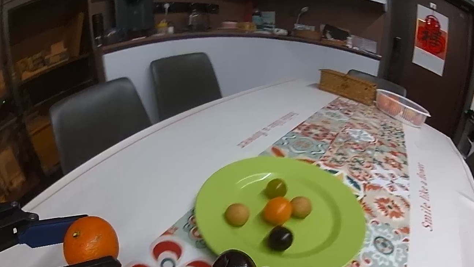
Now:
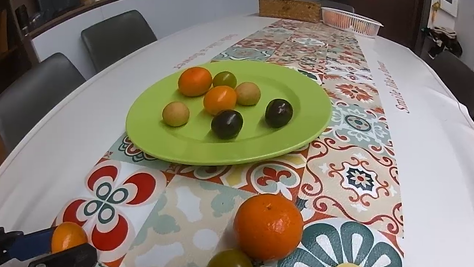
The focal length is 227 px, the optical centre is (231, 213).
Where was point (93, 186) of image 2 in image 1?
[158, 256]
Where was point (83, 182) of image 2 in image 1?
[148, 248]
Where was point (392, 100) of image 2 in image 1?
[421, 216]
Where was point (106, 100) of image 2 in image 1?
[172, 162]
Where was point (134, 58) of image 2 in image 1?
[200, 115]
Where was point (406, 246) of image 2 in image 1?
out of view
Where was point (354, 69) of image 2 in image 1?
[395, 176]
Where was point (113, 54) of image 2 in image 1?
[177, 93]
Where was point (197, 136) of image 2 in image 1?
[253, 241]
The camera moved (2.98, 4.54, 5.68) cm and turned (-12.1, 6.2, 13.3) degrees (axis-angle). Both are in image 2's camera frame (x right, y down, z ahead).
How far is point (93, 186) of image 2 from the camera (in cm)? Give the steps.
Match in image 1: (158, 256)
Lens distortion: too large to triangulate
Depth by eye: about 18.6 cm
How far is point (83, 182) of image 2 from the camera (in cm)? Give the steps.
Match in image 1: (148, 248)
Lens distortion: too large to triangulate
Depth by eye: about 19.1 cm
